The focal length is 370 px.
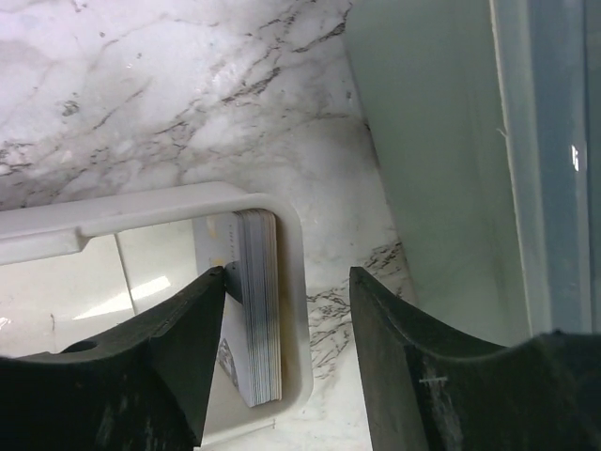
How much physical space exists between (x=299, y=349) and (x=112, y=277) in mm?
95

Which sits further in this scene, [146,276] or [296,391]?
[146,276]

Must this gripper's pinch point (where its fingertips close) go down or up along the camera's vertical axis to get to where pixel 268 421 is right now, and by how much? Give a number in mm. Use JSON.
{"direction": "down", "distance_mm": 63}

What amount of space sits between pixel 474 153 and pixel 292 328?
8.9 centimetres

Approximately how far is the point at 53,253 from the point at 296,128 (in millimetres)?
116

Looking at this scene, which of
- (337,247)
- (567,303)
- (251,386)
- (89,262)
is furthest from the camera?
(337,247)

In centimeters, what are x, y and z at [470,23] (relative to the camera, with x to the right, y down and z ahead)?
(4.0, -4.9, 8.6)

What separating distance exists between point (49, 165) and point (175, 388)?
11.6cm

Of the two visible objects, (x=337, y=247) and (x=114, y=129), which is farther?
(x=337, y=247)

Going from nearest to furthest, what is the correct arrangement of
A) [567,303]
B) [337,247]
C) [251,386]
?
[567,303], [251,386], [337,247]

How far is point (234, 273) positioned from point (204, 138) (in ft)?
0.230

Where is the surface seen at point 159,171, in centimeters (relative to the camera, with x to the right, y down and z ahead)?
(-6.5, -2.6, 16.6)

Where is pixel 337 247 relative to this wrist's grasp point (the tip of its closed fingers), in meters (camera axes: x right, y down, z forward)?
(0.025, -0.008, 0.060)

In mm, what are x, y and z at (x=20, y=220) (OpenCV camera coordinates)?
(-99, -3, 127)

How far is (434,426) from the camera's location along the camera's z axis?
62 mm

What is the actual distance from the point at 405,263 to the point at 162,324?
0.559 ft

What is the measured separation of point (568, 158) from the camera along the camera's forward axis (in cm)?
8.2

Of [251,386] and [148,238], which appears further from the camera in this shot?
[148,238]

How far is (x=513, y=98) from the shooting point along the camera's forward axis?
8.2 centimetres

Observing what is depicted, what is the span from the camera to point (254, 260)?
5.00 inches

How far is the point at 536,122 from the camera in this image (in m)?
0.082

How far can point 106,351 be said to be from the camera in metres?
0.070

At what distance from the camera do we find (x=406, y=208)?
185mm

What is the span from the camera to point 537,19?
73mm

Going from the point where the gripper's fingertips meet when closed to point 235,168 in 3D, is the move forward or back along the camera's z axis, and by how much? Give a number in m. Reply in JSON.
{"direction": "forward", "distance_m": 0.027}

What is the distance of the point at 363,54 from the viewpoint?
16.0cm

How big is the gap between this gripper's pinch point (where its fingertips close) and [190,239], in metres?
0.059
